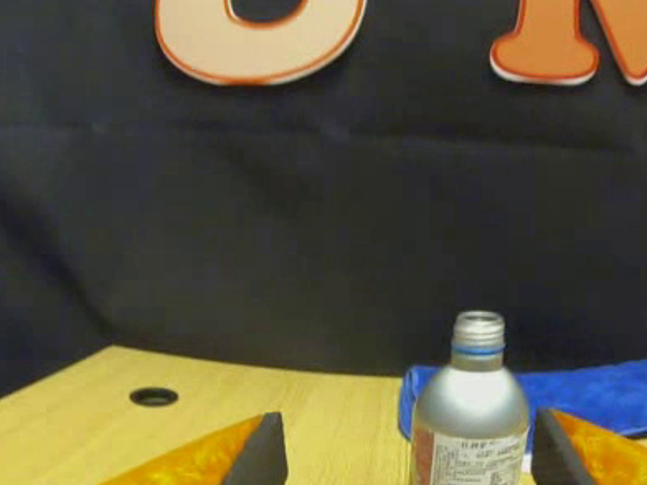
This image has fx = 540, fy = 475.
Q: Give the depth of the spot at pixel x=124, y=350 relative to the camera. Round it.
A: Around 64 centimetres
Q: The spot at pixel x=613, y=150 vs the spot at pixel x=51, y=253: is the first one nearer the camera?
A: Yes
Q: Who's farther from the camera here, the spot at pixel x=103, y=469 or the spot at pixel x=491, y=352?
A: The spot at pixel x=103, y=469
